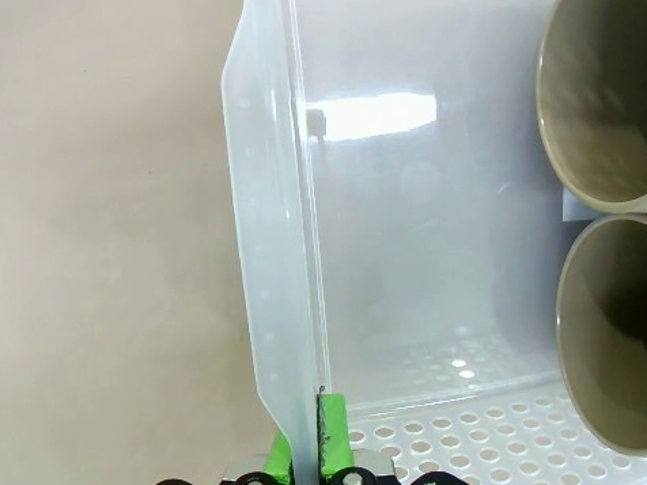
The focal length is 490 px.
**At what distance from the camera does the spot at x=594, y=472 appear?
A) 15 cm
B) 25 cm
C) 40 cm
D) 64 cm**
A

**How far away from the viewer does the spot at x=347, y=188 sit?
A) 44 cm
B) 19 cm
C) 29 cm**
B

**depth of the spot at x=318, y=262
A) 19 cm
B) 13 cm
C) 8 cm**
A

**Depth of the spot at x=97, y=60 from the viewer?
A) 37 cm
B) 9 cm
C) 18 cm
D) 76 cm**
C

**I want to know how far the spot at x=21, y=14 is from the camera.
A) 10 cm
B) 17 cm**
B

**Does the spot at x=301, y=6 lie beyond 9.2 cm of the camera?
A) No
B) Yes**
B

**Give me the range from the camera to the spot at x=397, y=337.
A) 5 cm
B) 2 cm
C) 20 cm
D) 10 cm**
C

